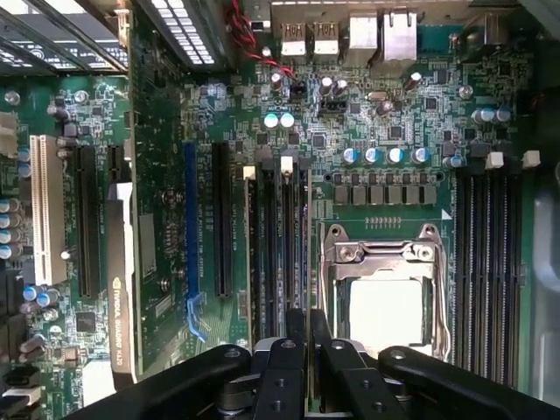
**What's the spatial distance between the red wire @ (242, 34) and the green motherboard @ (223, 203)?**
approx 9.3cm

